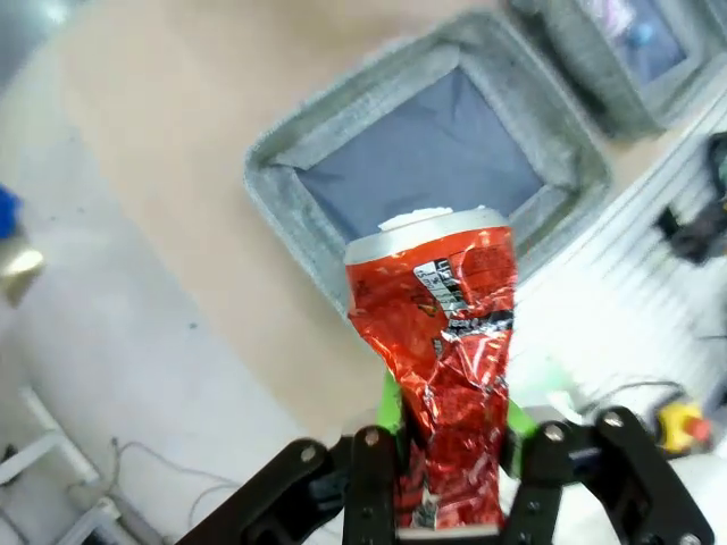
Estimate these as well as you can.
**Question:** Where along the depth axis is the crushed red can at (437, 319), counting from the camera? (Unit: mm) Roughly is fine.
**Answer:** 110 mm

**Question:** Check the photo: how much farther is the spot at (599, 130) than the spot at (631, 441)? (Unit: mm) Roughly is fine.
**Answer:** 315 mm

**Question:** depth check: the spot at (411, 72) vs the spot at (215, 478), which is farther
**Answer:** the spot at (215, 478)

